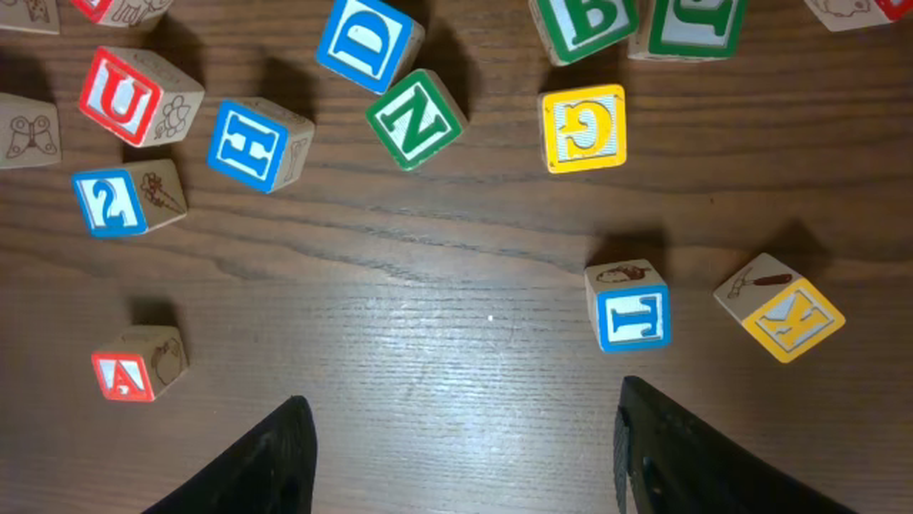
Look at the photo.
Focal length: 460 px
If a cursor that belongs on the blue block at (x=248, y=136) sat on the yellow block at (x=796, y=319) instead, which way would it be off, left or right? right
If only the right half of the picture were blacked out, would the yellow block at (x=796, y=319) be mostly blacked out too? yes
